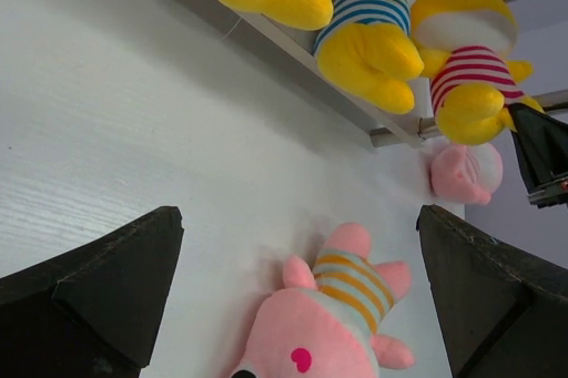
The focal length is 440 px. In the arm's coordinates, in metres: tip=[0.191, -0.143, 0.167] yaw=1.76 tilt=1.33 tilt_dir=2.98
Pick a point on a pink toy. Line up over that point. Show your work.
Pink toy: pixel (305, 373)
Spot straight below the gripper: (72, 243)
Error right in the picture ~ 0.139 m
Error up in the picture ~ -0.083 m
Picture right, in the arm's axes = (cos(yaw), sin(yaw)) = (cos(1.76), sin(1.76)) = (-0.188, 0.982)
Picture up, in the arm's axes = (-sin(yaw), cos(yaw)) = (-0.982, -0.188)
Move = error right * picture right + error up * picture up = 0.139 * (-0.188, 0.982) + (-0.083) * (-0.982, -0.188) = (0.055, 0.152) m
Goal = tip + move = (0.191, -0.143) + (0.055, 0.152) = (0.246, 0.009) m
Distance to move = sqrt(0.055**2 + 0.152**2) = 0.162 m
Lined up already (within 0.02 m)? 0.162 >= 0.02, so no
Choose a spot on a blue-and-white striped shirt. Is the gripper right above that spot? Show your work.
Blue-and-white striped shirt: pixel (359, 3)
Spot straight below the gripper: (72, 243)
Error right in the picture ~ 0.136 m
Error up in the picture ~ 0.185 m
Picture right, in the arm's axes = (cos(yaw), sin(yaw)) = (cos(1.76), sin(1.76)) = (-0.188, 0.982)
Picture up, in the arm's axes = (-sin(yaw), cos(yaw)) = (-0.982, -0.188)
Move = error right * picture right + error up * picture up = 0.136 * (-0.188, 0.982) + 0.185 * (-0.982, -0.188) = (-0.207, 0.099) m
Goal = tip + move = (0.191, -0.143) + (-0.207, 0.099) = (-0.016, -0.044) m
Distance to move = sqrt((-0.207)**2 + 0.099**2) = 0.229 m
Lined up (within 0.02 m)? 0.229 >= 0.02, so no
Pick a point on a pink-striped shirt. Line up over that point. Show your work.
Pink-striped shirt: pixel (475, 62)
Spot straight below the gripper: (72, 243)
Error right in the picture ~ 0.271 m
Error up in the picture ~ 0.178 m
Picture right, in the arm's axes = (cos(yaw), sin(yaw)) = (cos(1.76), sin(1.76)) = (-0.188, 0.982)
Picture up, in the arm's axes = (-sin(yaw), cos(yaw)) = (-0.982, -0.188)
Move = error right * picture right + error up * picture up = 0.271 * (-0.188, 0.982) + 0.178 * (-0.982, -0.188) = (-0.226, 0.233) m
Goal = tip + move = (0.191, -0.143) + (-0.226, 0.233) = (-0.035, 0.090) m
Distance to move = sqrt((-0.226)**2 + 0.233**2) = 0.325 m
Lined up already (within 0.02 m)? 0.325 >= 0.02, so no
